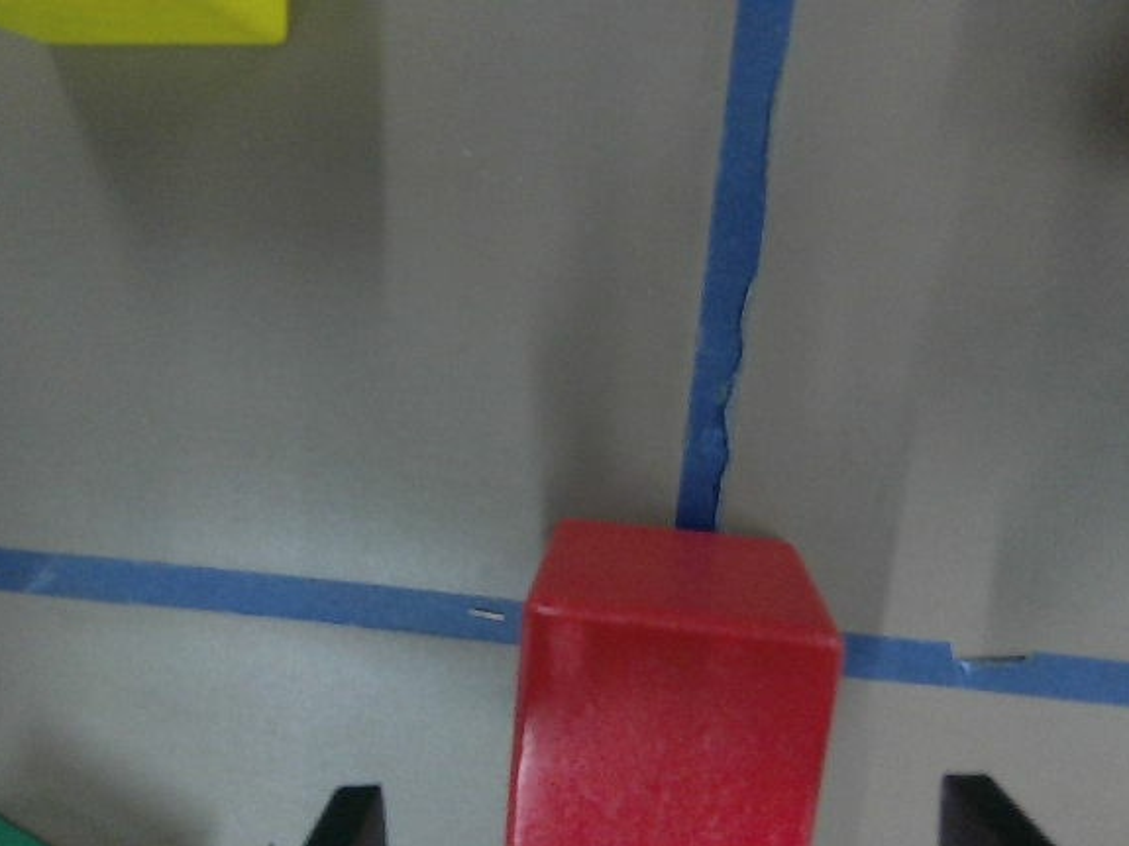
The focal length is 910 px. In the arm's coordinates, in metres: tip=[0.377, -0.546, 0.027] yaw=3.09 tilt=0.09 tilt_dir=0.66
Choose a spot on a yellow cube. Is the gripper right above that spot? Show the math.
Yellow cube: at (124, 28)
Going straight down, the gripper lands at: (656, 799)
Error right in the image ≈ -0.090 m
Error up in the image ≈ 0.135 m
Image right, in the arm's axes = (cos(yaw), sin(yaw)) = (cos(3.09), sin(3.09)) = (-0.999, 0.052)
Image up, in the arm's axes = (-sin(yaw), cos(yaw)) = (-0.052, -0.999)
Move = error right × image right + error up × image up = -0.090 × (-0.999, 0.052) + 0.135 × (-0.052, -0.999) = (0.083, -0.140) m
Target = tip + move = (0.377, -0.546) + (0.083, -0.140) = (0.460, -0.686) m
Distance to move = √(0.083² + (-0.140)²) = 0.163 m
Lined up (within 0.02 m)? 0.163 ≥ 0.02, so no
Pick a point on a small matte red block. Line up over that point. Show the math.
Small matte red block: at (684, 652)
Going straight down, the gripper lands at: (656, 799)
Error right in the image ≈ 0.004 m
Error up in the image ≈ 0.032 m
Image right, in the arm's axes = (cos(yaw), sin(yaw)) = (cos(3.09), sin(3.09)) = (-0.999, 0.052)
Image up, in the arm's axes = (-sin(yaw), cos(yaw)) = (-0.052, -0.999)
Move = error right × image right + error up × image up = 0.004 × (-0.999, 0.052) + 0.032 × (-0.052, -0.999) = (-0.006, -0.032) m
Target = tip + move = (0.377, -0.546) + (-0.006, -0.032) = (0.371, -0.578) m
Distance to move = √((-0.006)² + (-0.032)²) = 0.033 m
Lined up already (within 0.02 m)? 0.033 ≥ 0.02, so no
